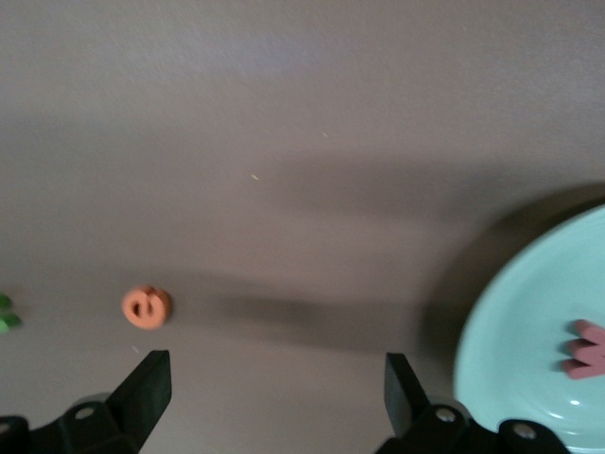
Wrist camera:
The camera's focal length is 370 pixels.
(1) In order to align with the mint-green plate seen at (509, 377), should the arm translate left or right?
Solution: right
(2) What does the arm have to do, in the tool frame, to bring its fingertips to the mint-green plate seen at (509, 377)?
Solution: 13.4 cm right / 3.6 cm down / 4.9 cm forward
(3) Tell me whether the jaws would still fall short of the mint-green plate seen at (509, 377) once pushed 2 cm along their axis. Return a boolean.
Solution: true
